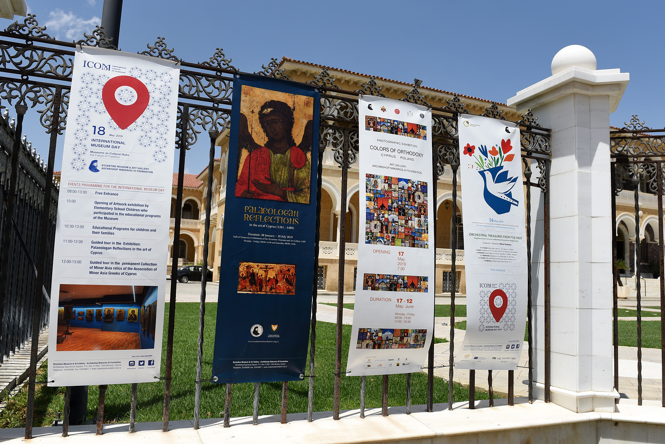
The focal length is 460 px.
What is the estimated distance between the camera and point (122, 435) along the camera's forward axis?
297 centimetres

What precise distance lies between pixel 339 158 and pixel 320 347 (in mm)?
4939

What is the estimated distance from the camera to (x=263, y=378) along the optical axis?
3.22 m

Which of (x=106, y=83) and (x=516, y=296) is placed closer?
(x=106, y=83)

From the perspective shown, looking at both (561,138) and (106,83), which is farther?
(561,138)

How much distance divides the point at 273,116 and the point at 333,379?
3436 mm

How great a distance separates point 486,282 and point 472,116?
1.42 meters

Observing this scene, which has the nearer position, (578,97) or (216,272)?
(578,97)

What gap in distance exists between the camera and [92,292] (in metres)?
2.86

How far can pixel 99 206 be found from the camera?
9.44 ft

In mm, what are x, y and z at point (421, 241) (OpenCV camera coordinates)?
(715, 159, 3669)

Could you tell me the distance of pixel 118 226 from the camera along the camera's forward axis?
2.91 metres

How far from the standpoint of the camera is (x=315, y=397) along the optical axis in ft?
15.3

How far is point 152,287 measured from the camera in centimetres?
298

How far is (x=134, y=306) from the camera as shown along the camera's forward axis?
2.95 metres

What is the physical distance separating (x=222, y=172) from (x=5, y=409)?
2178cm

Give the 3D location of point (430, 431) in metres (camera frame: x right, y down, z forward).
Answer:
(0.70, 1.51, 3.30)

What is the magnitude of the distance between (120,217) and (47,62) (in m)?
1.10

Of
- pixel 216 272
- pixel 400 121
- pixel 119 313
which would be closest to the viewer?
pixel 119 313

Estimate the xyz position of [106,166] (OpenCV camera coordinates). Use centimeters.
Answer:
(-143, -35, 292)

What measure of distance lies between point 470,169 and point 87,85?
115 inches

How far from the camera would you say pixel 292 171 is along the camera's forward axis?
3358mm

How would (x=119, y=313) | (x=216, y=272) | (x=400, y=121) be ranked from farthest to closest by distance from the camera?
(x=216, y=272)
(x=400, y=121)
(x=119, y=313)
